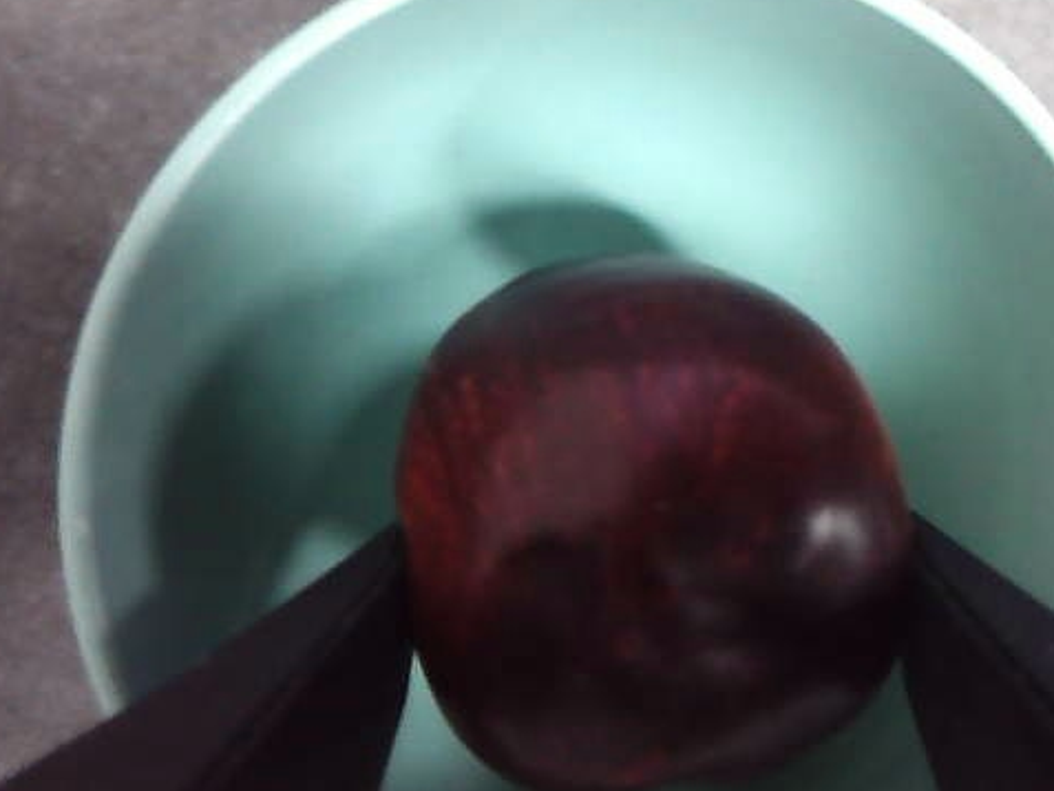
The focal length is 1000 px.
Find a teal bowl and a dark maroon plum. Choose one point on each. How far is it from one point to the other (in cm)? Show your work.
Teal bowl: pixel (723, 98), depth ≈ 13.7 cm
Dark maroon plum: pixel (650, 496), depth ≈ 9.7 cm
Gap in the image plane ≈ 4.8 cm
Depth gap = 13.7 − 9.7 = 4.0 cm
Total distance = √(gap in the image plane² + depth gap²) = √(4.8² + 4.0²) = 6.2 cm
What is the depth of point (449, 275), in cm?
15.3
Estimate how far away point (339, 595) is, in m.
0.101
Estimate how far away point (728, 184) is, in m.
0.152
